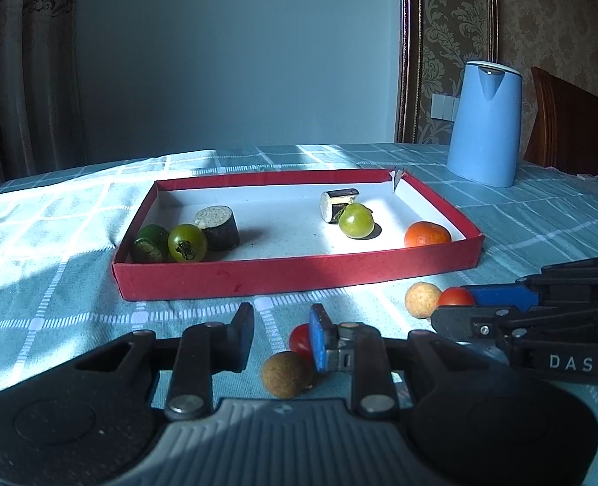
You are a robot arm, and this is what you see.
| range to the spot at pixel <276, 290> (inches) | 9.4 |
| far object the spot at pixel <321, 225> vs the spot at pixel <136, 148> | spot at pixel <136, 148> |
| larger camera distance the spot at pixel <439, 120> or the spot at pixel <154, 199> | spot at pixel <439, 120> |
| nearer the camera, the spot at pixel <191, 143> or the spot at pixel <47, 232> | spot at pixel <47, 232> |
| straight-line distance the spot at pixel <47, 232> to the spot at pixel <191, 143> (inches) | 35.7 |
